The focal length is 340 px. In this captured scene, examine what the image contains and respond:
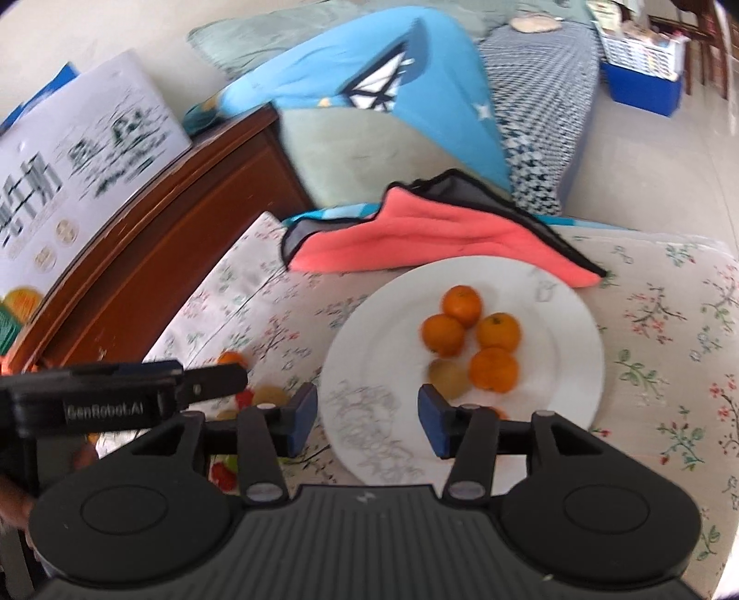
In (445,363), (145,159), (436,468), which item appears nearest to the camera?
(436,468)

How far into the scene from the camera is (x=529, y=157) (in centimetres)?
36.4

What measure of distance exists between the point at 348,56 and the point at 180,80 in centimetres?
55.5

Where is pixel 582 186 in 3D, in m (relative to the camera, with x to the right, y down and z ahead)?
(0.622, -0.354, 0.789)

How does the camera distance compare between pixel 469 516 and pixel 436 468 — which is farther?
pixel 436 468

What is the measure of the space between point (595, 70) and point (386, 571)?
1.584 m

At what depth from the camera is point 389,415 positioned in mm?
228

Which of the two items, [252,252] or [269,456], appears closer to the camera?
[269,456]

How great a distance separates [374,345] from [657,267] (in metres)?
0.256

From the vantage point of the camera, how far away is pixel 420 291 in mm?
288

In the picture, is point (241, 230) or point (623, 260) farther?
point (241, 230)

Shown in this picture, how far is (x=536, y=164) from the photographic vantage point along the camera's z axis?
14.72 inches

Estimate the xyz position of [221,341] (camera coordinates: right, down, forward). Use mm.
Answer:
(-164, 36, 371)

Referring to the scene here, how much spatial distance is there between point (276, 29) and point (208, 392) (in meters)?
0.867

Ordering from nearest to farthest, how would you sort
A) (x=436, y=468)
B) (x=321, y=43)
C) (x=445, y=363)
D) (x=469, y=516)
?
(x=469, y=516)
(x=436, y=468)
(x=445, y=363)
(x=321, y=43)

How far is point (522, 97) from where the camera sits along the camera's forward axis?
1.443 feet

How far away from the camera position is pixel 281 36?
607 mm

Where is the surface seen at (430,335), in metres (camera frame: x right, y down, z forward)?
(0.045, 0.017, 0.231)

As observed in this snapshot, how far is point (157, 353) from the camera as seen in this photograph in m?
0.366

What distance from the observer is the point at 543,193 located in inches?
16.38

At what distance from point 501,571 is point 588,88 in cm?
126.3

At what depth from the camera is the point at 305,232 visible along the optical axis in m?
0.405

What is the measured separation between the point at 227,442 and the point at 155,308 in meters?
0.371
